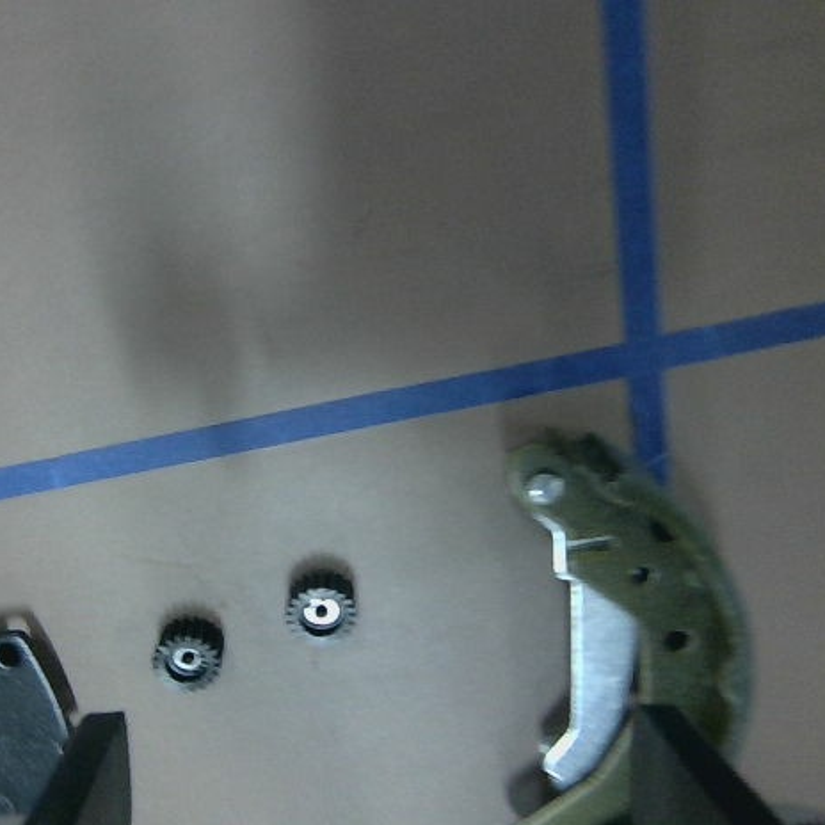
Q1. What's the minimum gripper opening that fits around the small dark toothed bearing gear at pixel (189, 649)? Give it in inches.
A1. 0.8 inches.

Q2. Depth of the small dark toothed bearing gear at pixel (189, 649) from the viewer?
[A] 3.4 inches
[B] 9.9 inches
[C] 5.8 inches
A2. B

